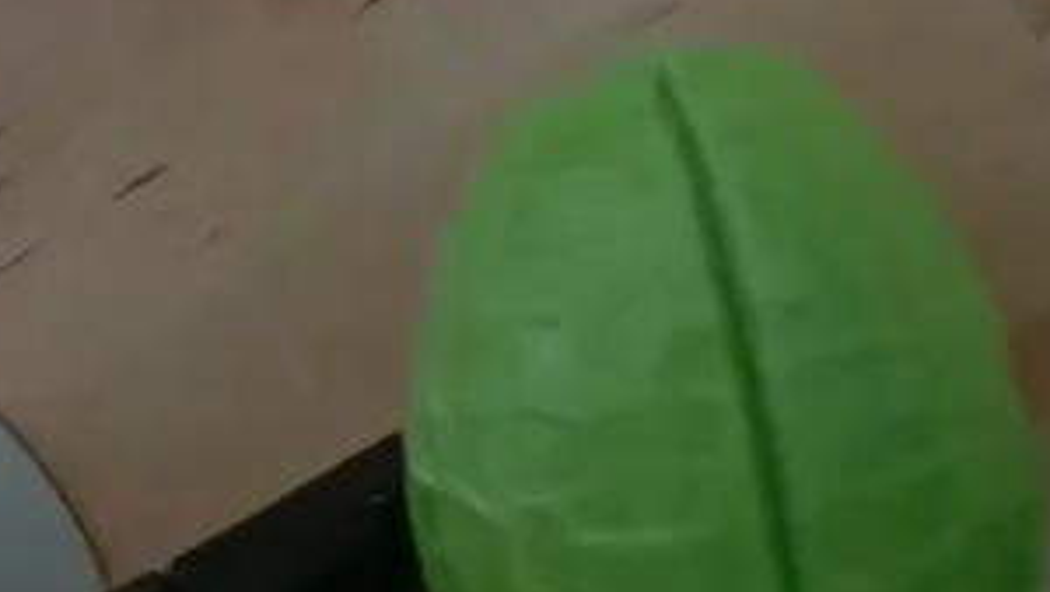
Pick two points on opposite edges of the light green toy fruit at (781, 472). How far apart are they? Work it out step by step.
Physical size ≈ 4.6 cm
Edges: (424, 565), (1020, 410)
Size in pixels = √((1020 − 424)² + (565 − 410)²) = 616 px
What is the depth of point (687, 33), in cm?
10.9
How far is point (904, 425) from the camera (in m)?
0.08
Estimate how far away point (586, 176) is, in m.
0.08
